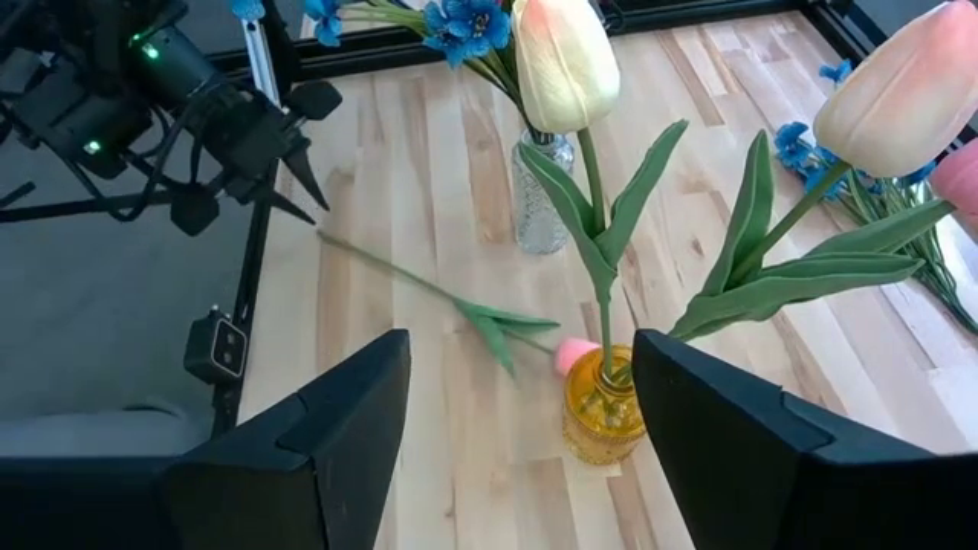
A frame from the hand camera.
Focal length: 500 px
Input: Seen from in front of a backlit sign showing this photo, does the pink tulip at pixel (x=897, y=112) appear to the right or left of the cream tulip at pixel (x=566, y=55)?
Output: right
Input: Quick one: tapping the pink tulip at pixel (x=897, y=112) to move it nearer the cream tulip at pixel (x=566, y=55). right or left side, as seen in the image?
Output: right
